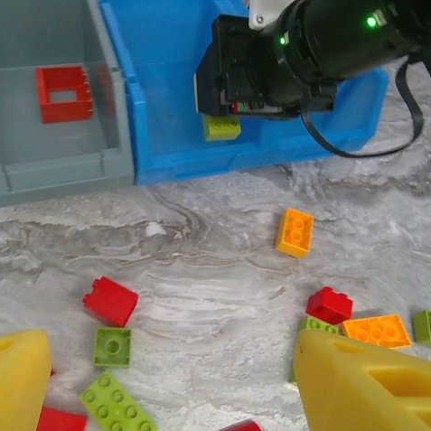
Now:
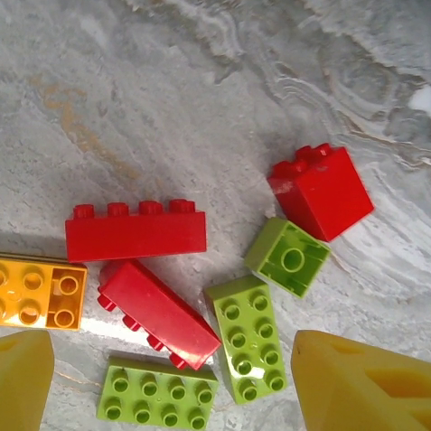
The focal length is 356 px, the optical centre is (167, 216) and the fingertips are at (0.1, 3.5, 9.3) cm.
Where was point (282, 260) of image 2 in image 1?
[106, 350]
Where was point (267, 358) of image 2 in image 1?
[129, 415]
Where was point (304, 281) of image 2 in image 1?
[126, 355]
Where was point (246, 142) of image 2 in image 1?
[64, 301]
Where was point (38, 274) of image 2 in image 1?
out of view
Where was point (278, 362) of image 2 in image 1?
[139, 414]
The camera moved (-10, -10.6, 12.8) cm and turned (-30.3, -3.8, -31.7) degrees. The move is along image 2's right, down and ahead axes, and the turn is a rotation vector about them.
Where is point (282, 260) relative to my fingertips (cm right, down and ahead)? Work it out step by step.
Match in image 1: (106, 350)
Lens distortion: small
Corrected for the turn = (106, 350) rotated by (30.3, 3.8, 31.7) degrees = (123, 121)
Shift in x = 123 − 282 = -159 px
Pixels from centre = 123 − 167 = -44 px
Depth = (focal length × move right − pixels from centre × move ahead) / shift = (356 × (-10) − (-44) × 12.8) / (-159) = (-3560 − (-563.2)) / (-159) = -2996.8 / (-159) = 18.8 cm
Right of the camera = (x − centre x) × depth / focal length = (282 − 167) × 18.8 / 356 = 6.1 cm
Down from the camera = (y − centre y) × depth / focal length = (260 − 216) × 18.8 / 356 = 2.3 cm
Offset = (right, down, depth) − fingertips = (6.1, 2.3, 18.8) − (0.1, 3.5, 9.3) = (6.0, -1.2, 9.5) cm
Between the fingers? no
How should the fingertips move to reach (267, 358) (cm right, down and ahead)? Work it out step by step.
Match in image 1: (129, 415)
Lens distortion: small
Corrected for the turn = (129, 415) rotated by (30.3, 3.8, 31.7) degrees = (116, 181)
Shift in y = 181 − 358 = -177 px
Pixels from centre = 181 − 216 = -35 px
Depth = (focal length × move down − pixels from centre × move ahead) / shift = (356 × (-10.6) − (-35) × 12.8) / (-177) = (-3773.6 − (-448)) / (-177) = -3325.6 / (-177) = 18.8 cm
Right of the camera = (x − centre x) × depth / focal length = (267 − 167) × 18.8 / 356 = 5.3 cm
Down from the camera = (y − centre y) × depth / focal length = (358 − 216) × 18.8 / 356 = 7.5 cm
Offset = (right, down, depth) − fingertips = (5.3, 7.5, 18.8) − (0.1, 3.5, 9.3) = (5.2, 4.0, 9.5) cm
Between the fingers? no
